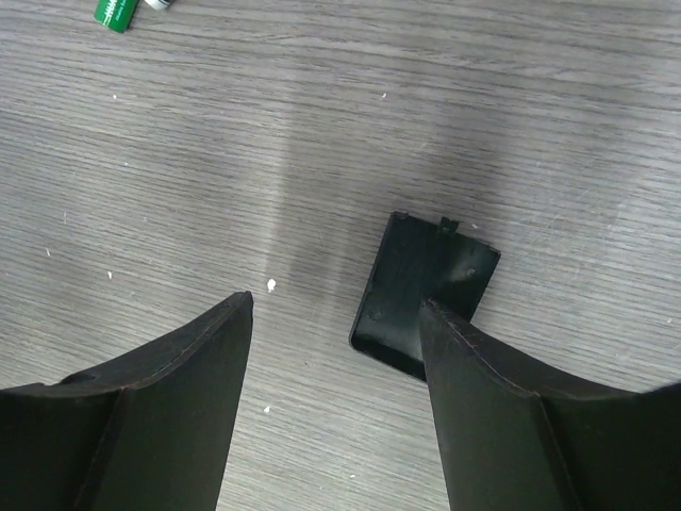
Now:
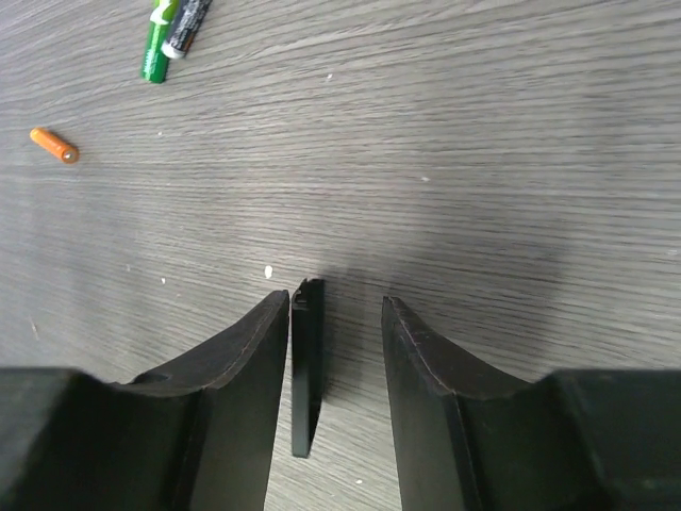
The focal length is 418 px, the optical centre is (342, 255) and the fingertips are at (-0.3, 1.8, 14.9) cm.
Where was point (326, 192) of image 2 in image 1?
[358, 216]
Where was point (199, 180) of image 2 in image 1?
[178, 169]
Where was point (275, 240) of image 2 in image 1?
[284, 254]
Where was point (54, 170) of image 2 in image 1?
out of view
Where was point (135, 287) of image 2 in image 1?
[60, 277]
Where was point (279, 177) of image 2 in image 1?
[299, 189]
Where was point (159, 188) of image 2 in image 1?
[108, 166]
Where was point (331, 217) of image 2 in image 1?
[361, 243]
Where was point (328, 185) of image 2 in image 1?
[362, 211]
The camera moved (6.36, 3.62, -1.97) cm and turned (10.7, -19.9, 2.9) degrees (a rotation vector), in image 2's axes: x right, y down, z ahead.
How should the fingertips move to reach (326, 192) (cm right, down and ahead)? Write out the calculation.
Same point in image 1: (358, 216)
Lens distortion: small
With the camera's turn undone = (358, 216) rotated by (-10.7, 19.9, -2.9) degrees = (512, 290)
Disparity in x = 512 - 326 = 186 px
Pixels from centre = 512 - 342 = 170 px
Depth = (focal length * move right - pixels from centre * move ahead) / disparity = (418 * 6.36 - 170 * (-1.97)) / 186 = (2658.48 - (-334.9)) / 186 = 2993.38 / 186 = 16.1 cm
Right of the camera = (x - centre x) * depth / focal length = (326 - 342) * 16.1 / 418 = -0.6 cm
Down from the camera = (y - centre y) * depth / focal length = (192 - 255) * 16.1 / 418 = -2.4 cm
From the fingertips = (right, down, depth) - fingertips = (-0.6, -2.4, 16.1) - (-0.3, 1.8, 14.9) = (-0.3, -4.2, 1.2) cm
Between the fingers? no
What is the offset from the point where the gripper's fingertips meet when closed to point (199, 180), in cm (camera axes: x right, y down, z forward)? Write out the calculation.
Same point in image 1: (178, 169)
Lens distortion: small
With the camera's turn undone = (178, 169) rotated by (-10.7, 19.9, -2.9) degrees = (331, 256)
Disparity in x = 331 - 199 = 132 px
Pixels from centre = 331 - 342 = -11 px
Depth = (focal length * move right - pixels from centre * move ahead) / disparity = (418 * 6.36 - (-11) * (-1.97)) / 132 = (2658.48 - 21.67) / 132 = 2636.81 / 132 = 20.0 cm
Right of the camera = (x - centre x) * depth / focal length = (199 - 342) * 20.0 / 418 = -6.8 cm
Down from the camera = (y - centre y) * depth / focal length = (180 - 255) * 20.0 / 418 = -3.6 cm
From the fingertips = (right, down, depth) - fingertips = (-6.8, -3.6, 20.0) - (-0.3, 1.8, 14.9) = (-6.5, -5.4, 5.1) cm
Between the fingers? no
